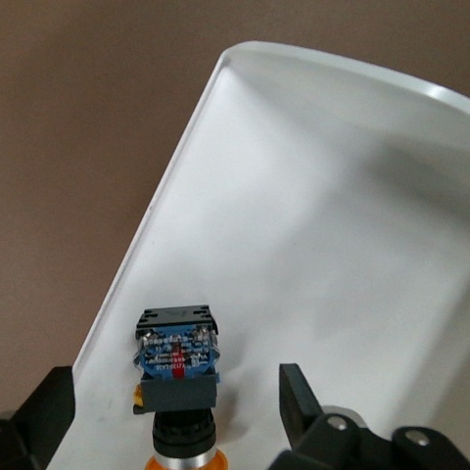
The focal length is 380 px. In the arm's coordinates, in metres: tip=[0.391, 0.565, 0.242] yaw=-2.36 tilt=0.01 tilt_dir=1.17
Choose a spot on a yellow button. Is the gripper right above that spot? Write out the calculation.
Yellow button: at (177, 365)
Where the gripper would land: (178, 365)
Error right in the image ≈ -0.001 m
Error up in the image ≈ -0.001 m
Image right, in the arm's axes = (cos(yaw), sin(yaw)) = (cos(-2.36), sin(-2.36)) = (-0.710, -0.704)
Image up, in the arm's axes = (-sin(yaw), cos(yaw)) = (0.704, -0.710)
Move = error right × image right + error up × image up = -0.001 × (-0.710, -0.704) + (-0.001) × (0.704, -0.710) = (0.000, 0.001) m
Goal = tip + move = (0.391, 0.565) + (0.000, 0.001) = (0.391, 0.566) m
Distance to move = √(0.000² + 0.001²) = 0.001 m
Lined up (within 0.02 m)? 0.001 < 0.02, so yes
